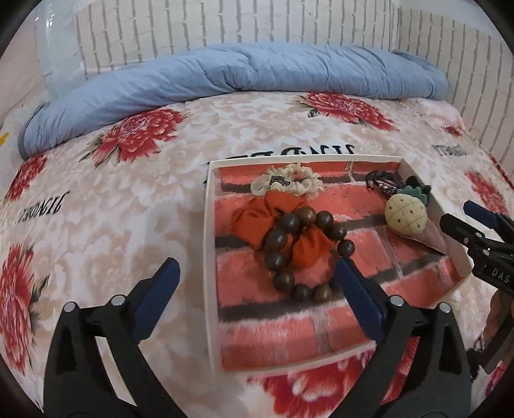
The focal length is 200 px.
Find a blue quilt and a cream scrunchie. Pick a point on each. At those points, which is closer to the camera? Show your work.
Blue quilt: pixel (222, 68), depth ≈ 46.1 cm
Cream scrunchie: pixel (275, 179), depth ≈ 24.1 cm
Depths: 24.1 < 46.1
Answer: cream scrunchie
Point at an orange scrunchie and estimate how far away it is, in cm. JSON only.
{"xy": [252, 221], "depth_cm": 18.0}
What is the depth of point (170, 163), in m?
0.305
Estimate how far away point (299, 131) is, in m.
0.363
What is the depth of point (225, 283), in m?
0.178
